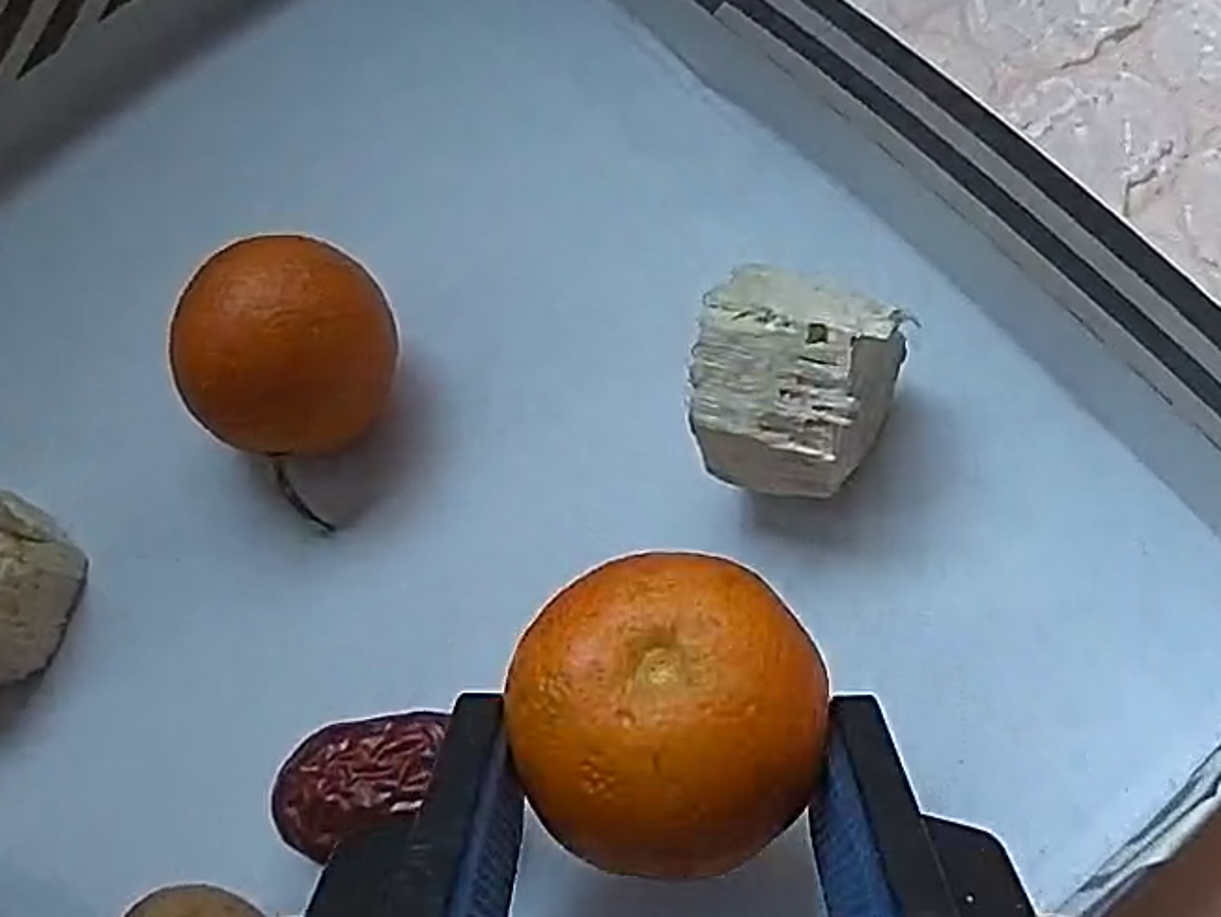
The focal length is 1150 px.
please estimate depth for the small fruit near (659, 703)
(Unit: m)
Approx. 0.106 m.
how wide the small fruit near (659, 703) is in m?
Approx. 0.032 m.
